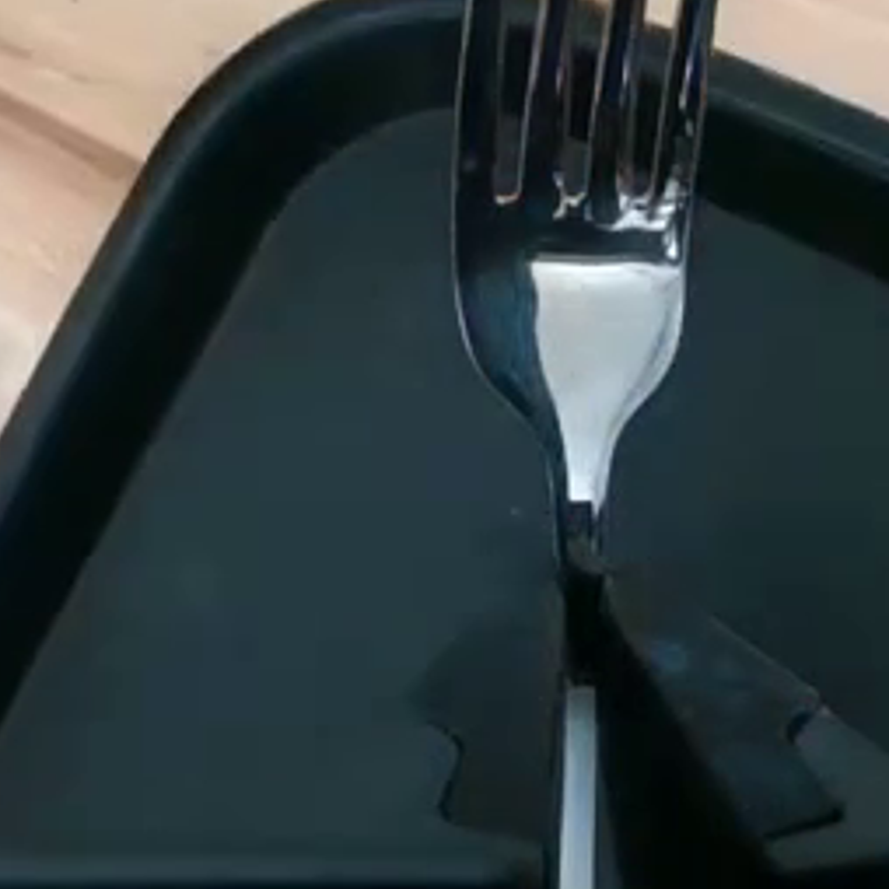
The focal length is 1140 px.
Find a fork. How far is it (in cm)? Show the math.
Pixel: (572, 222)
Edge pixels: (456, 152), (696, 181)
Size in the image = √((696 - 456)² + (181 - 152)²) = 242 px
Actual size ≈ 2.4 cm
Distance from the camera = focal length × actual size / size in the image = 1140 × 2.4 / 242 = 11.3 cm
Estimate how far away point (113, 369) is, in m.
0.236
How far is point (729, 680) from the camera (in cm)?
7.8
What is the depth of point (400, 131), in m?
0.241
